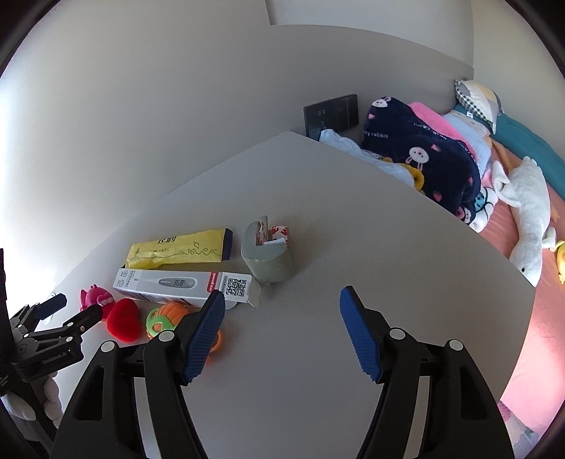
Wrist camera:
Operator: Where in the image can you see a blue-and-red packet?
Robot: blue-and-red packet not visible
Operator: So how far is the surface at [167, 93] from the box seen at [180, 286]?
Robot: 26.0 cm
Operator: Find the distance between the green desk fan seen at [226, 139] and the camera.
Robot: not in this picture
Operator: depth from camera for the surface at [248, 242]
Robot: 15.0 cm
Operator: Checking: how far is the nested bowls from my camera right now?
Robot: nested bowls not visible
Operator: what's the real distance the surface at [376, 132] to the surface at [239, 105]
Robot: 29.9 cm
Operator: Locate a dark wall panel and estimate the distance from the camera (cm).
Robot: [330, 113], 41.1 cm
